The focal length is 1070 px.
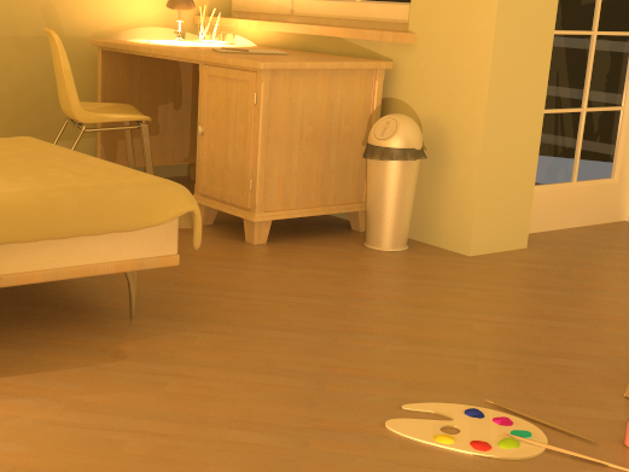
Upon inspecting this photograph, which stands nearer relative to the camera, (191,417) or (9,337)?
(191,417)

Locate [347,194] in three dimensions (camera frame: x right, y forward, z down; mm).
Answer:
(135, 4593, -172)

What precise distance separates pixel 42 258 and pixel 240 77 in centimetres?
156

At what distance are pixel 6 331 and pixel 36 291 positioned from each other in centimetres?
43

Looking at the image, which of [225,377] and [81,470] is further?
[225,377]

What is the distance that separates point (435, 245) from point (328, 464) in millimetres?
2263

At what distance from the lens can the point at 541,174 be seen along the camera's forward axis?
4.83 metres

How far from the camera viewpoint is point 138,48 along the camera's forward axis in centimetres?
482

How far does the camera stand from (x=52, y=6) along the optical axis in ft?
16.8

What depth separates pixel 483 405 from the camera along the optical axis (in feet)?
8.98

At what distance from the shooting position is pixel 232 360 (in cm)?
293

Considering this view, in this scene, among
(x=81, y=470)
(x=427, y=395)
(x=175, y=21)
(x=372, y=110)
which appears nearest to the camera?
(x=81, y=470)

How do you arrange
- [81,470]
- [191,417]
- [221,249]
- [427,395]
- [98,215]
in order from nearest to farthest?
[81,470] → [191,417] → [427,395] → [98,215] → [221,249]

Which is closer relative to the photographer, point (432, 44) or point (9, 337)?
point (9, 337)

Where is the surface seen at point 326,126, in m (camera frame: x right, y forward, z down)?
(0.05, 4.44, -0.45)

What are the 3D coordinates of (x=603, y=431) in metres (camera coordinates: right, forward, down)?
(0.69, 2.62, 0.47)

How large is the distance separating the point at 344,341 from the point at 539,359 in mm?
558

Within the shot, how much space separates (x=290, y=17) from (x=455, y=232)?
1568 mm

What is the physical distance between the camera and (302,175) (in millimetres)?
4415

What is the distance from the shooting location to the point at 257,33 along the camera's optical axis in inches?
209

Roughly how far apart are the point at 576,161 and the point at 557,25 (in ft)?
2.07

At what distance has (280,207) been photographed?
4379mm

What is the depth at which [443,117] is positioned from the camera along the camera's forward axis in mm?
4390
